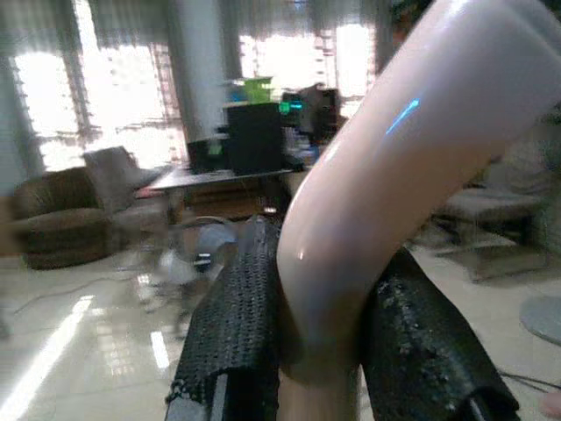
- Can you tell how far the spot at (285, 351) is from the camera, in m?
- Roughly 0.074 metres.
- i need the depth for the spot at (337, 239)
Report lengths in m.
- Roughly 0.064 metres.
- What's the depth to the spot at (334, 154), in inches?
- Roughly 2.7 inches.
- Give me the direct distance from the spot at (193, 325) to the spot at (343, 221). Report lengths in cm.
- Roughly 3.4 centimetres.
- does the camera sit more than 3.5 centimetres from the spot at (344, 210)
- Yes.
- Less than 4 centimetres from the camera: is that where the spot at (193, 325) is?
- No.
